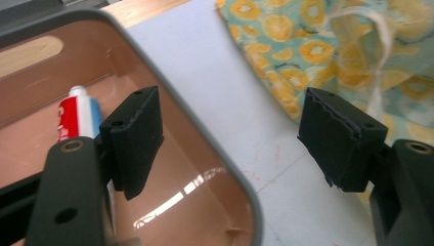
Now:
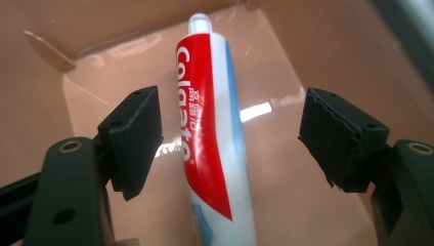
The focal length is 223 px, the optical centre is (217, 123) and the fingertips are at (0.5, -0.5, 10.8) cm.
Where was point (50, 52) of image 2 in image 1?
out of view
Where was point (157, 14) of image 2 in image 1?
[53, 92]
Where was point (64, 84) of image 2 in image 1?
out of view
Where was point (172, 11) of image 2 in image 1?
[62, 89]
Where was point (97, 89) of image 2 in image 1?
[10, 151]
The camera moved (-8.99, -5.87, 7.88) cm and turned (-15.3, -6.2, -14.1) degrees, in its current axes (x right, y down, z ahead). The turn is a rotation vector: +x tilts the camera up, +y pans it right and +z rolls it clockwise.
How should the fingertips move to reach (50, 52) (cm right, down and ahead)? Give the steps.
Match in image 1: out of view, so can't triangulate
Estimated depth ≈ 17.1 cm
Right of the camera = (x - centre x) · depth / focal length = (50 - 217) · 17.1 / 223 = -12.8 cm
Down from the camera = (y - centre y) · depth / focal length = (52 - 123) · 17.1 / 223 = -5.4 cm
Offset = (right, down, depth) - fingertips = (-12.8, -5.4, 17.1) - (0.5, -0.5, 10.8) = (-13.3, -4.9, 6.3) cm
Would closing now pinch that exact spot? no
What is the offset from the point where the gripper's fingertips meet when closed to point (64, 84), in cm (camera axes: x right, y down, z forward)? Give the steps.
Match in image 1: out of view, so can't triangulate
Estimated depth ≈ 17.7 cm
Right of the camera = (x - centre x) · depth / focal length = (64 - 217) · 17.7 / 223 = -12.1 cm
Down from the camera = (y - centre y) · depth / focal length = (84 - 123) · 17.7 / 223 = -3.1 cm
Offset = (right, down, depth) - fingertips = (-12.1, -3.1, 17.7) - (0.5, -0.5, 10.8) = (-12.6, -2.6, 6.9) cm
Would closing now pinch that exact spot? no
